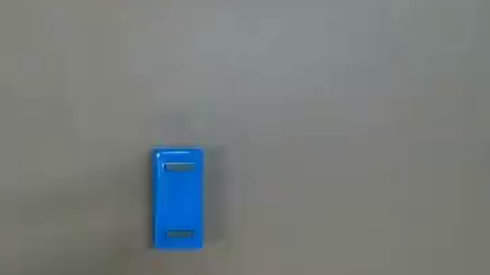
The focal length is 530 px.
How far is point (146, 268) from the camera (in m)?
0.599
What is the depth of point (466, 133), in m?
0.576
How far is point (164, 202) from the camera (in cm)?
55.4
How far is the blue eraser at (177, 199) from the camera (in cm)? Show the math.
True size ≈ 10.6 cm
Opposite edges: (177, 149), (177, 248)
Size in pixels = 248 − 149 = 99 px
Distance = focal length × true size / size in pixels = 530 × 10.6 / 99 = 56.7 cm
